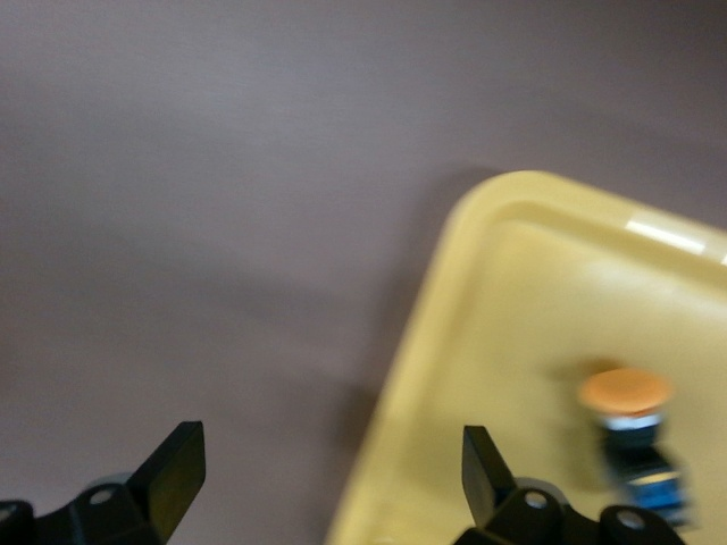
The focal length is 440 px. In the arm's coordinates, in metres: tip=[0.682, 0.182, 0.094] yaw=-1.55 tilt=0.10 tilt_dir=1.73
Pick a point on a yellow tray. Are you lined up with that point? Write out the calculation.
Yellow tray: at (511, 295)
Where the gripper would land: (363, 354)
Gap right in the picture ≈ 0.084 m
Gap up in the picture ≈ 0.036 m
Picture right, in the arm's axes = (cos(yaw), sin(yaw)) = (cos(-1.55), sin(-1.55)) = (0.021, -1.000)
Picture up, in the arm's axes = (-sin(yaw), cos(yaw)) = (1.000, 0.021)
Move = gap right × picture right + gap up × picture up = 0.084 × (0.021, -1.000) + 0.036 × (1.000, 0.021) = (0.038, -0.083) m
New position = tip + move = (0.682, 0.182) + (0.038, -0.083) = (0.720, 0.099) m
Length of the move = √(0.038² + (-0.083)²) = 0.091 m
Lined up (within 0.02 m)? 0.091 ≥ 0.02, so no
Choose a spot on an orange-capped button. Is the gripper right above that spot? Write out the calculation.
Orange-capped button: at (631, 437)
Where the gripper would land: (363, 354)
Gap right in the picture ≈ 0.137 m
Gap up in the picture ≈ -0.031 m
Picture right, in the arm's axes = (cos(yaw), sin(yaw)) = (cos(-1.55), sin(-1.55)) = (0.021, -1.000)
Picture up, in the arm's axes = (-sin(yaw), cos(yaw)) = (1.000, 0.021)
Move = gap right × picture right + gap up × picture up = 0.137 × (0.021, -1.000) + (-0.031) × (1.000, 0.021) = (-0.028, -0.138) m
New position = tip + move = (0.682, 0.182) + (-0.028, -0.138) = (0.654, 0.044) m
Length of the move = √((-0.028)² + (-0.138)²) = 0.141 m
Lined up (within 0.02 m)? 0.141 ≥ 0.02, so no
